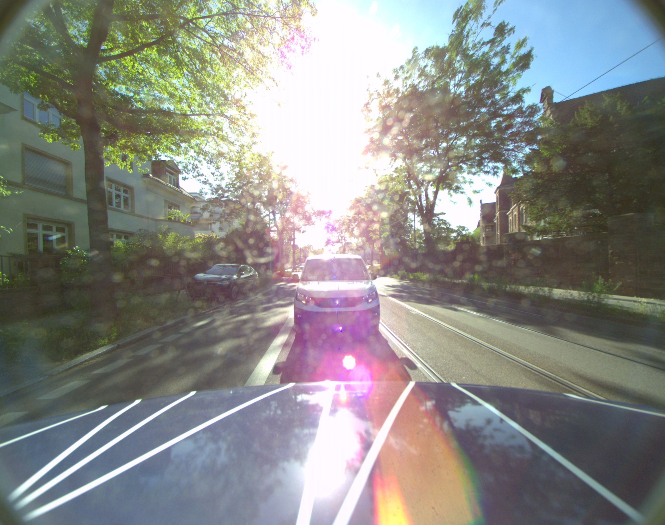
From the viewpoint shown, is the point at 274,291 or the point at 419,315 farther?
the point at 274,291

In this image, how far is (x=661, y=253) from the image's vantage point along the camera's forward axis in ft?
23.4

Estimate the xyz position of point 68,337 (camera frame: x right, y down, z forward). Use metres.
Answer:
(-5.12, 1.40, 4.51)

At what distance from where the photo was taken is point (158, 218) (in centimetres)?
1884

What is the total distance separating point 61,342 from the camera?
443cm

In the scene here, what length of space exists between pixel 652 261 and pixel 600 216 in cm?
907

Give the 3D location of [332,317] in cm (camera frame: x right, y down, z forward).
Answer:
(-3, 94, 415)

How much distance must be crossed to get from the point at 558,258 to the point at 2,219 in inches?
935

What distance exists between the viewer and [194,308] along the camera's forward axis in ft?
25.9

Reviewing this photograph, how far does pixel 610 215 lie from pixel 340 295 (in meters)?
16.3

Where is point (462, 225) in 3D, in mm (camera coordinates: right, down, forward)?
(41678, -12817, 75714)

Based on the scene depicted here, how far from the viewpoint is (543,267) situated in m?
11.0

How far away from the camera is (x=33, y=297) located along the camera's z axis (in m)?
6.64

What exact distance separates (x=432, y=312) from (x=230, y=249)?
2463cm

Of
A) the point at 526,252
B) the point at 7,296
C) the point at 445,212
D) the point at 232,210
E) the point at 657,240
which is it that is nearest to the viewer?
the point at 7,296

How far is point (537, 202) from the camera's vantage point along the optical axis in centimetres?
1443

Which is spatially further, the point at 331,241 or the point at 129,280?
the point at 331,241

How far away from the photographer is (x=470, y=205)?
685 inches

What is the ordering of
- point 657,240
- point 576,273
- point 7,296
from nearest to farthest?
1. point 7,296
2. point 657,240
3. point 576,273

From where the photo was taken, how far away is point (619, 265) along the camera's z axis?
26.5 feet

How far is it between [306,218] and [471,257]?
27.7 m

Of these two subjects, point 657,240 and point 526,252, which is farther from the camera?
point 526,252

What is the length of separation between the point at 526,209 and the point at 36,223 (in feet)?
89.5
